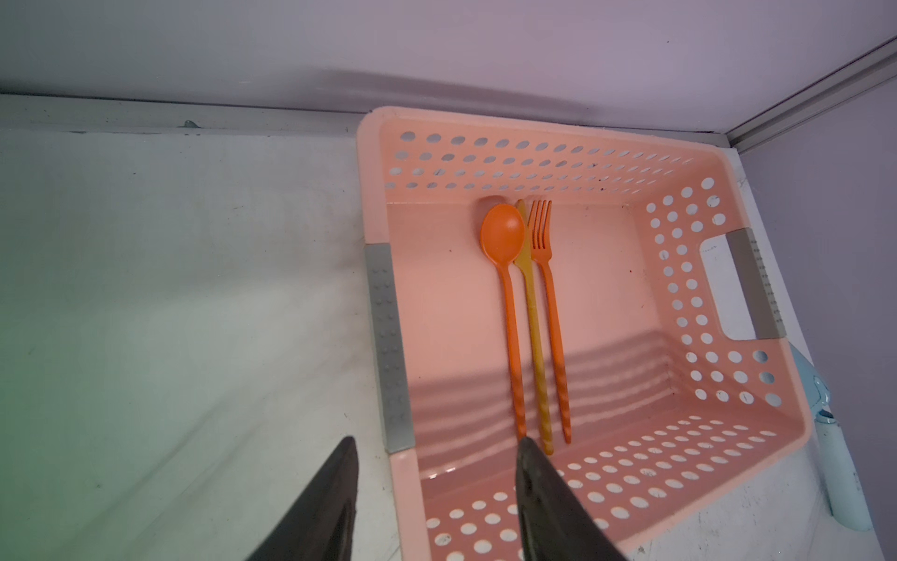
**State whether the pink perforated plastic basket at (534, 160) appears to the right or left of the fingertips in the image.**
right

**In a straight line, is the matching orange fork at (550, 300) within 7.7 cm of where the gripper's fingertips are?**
No.

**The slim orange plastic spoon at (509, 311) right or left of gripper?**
right

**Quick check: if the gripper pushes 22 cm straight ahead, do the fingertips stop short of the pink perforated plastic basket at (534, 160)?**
No.

